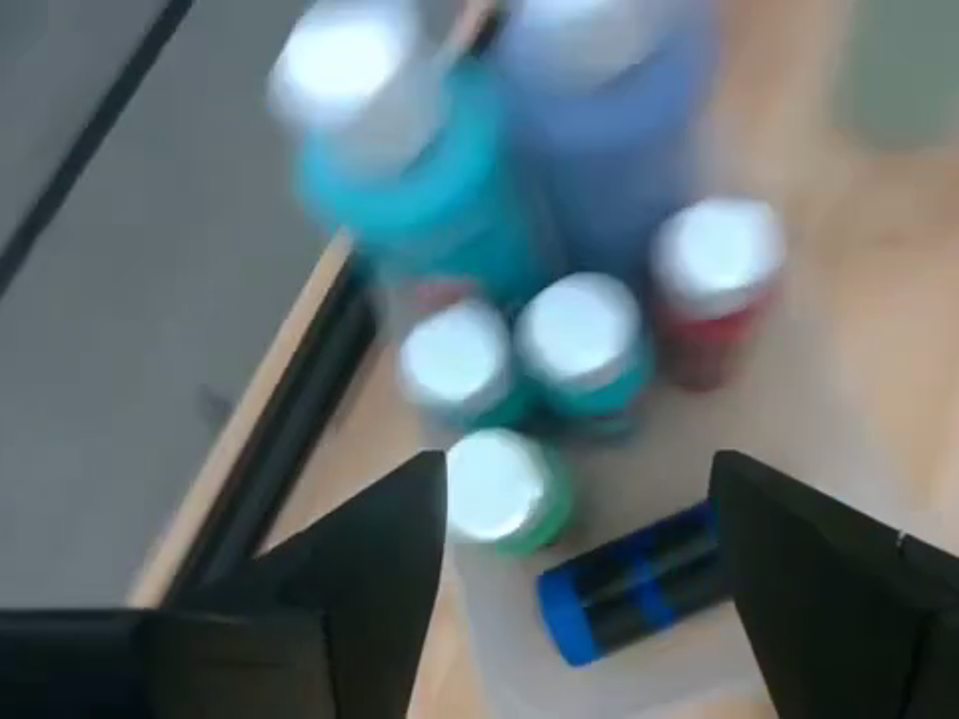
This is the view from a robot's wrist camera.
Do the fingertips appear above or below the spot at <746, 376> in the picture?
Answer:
In the picture, the fingertips are below the spot at <746, 376>.
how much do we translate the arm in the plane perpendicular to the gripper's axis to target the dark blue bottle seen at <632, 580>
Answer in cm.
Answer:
2.2 centimeters to the right and 8.2 centimeters down.
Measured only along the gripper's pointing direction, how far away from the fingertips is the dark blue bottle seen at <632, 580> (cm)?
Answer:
About 7.7 centimeters, forward only.
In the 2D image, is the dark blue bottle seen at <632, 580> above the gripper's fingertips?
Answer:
No.
